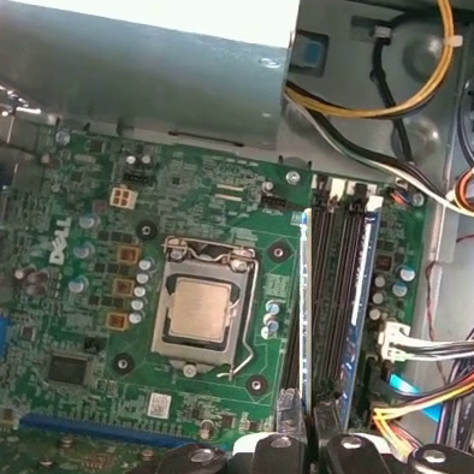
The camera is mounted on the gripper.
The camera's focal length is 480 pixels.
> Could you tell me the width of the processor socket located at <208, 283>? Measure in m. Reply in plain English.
To grasp the processor socket located at <208, 283>, the gripper must open about 0.051 metres.
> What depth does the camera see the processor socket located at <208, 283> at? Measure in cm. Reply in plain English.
The processor socket located at <208, 283> sits 26.3 centimetres from the camera.
